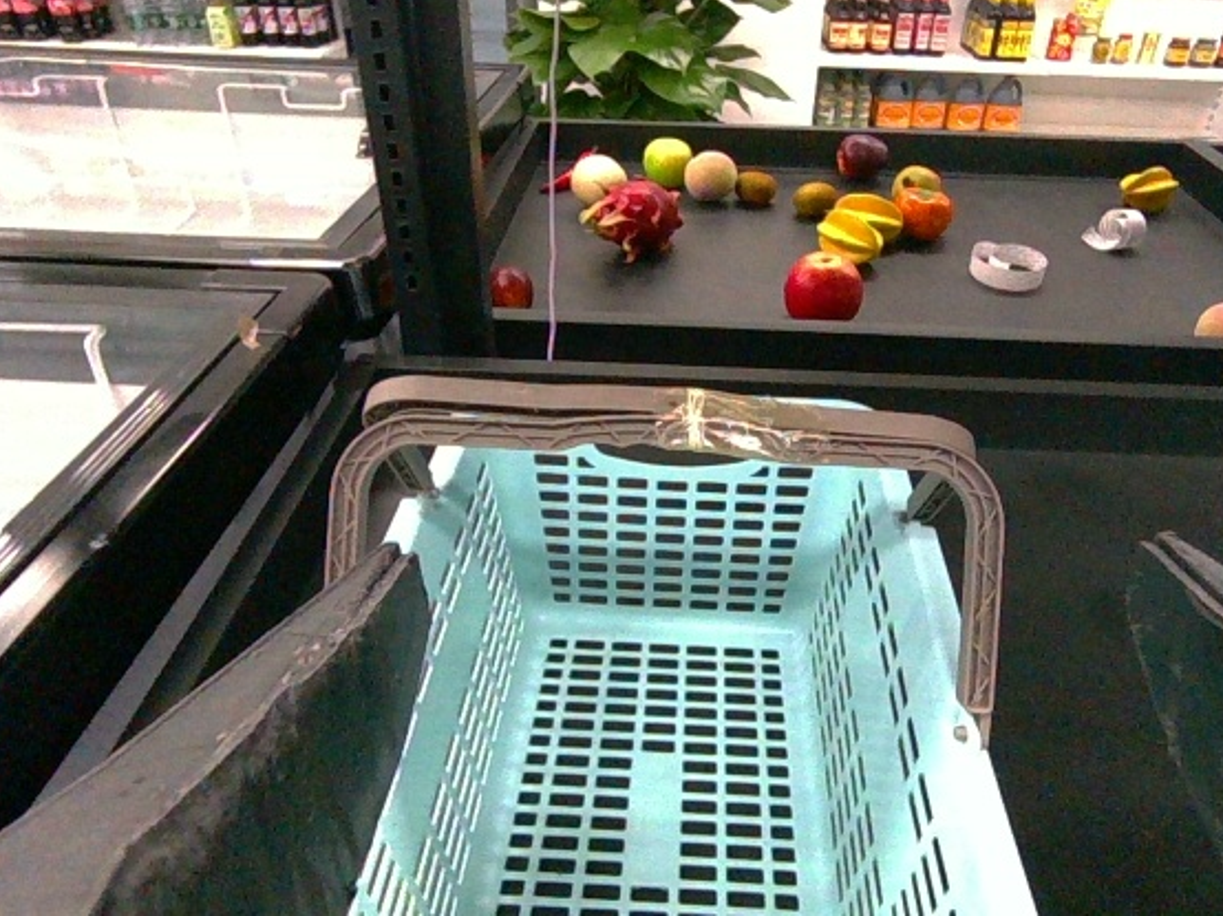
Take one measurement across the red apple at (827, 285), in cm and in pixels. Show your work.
Real size: about 9.5 cm
Endpoints: (784, 285), (862, 285)
Size in the image = 862 - 784 = 78 px
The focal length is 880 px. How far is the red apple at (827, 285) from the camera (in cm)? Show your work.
Distance = focal length * real size / size in the image = 880 * 9.5 / 78 = 107.2 cm
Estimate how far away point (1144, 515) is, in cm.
81.1
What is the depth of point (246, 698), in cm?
7.2
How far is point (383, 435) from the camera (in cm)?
36.6
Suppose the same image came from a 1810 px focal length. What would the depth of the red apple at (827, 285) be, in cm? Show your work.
Distance = focal length * real size / size in the image = 1810 * 9.5 / 78 = 220.4 cm
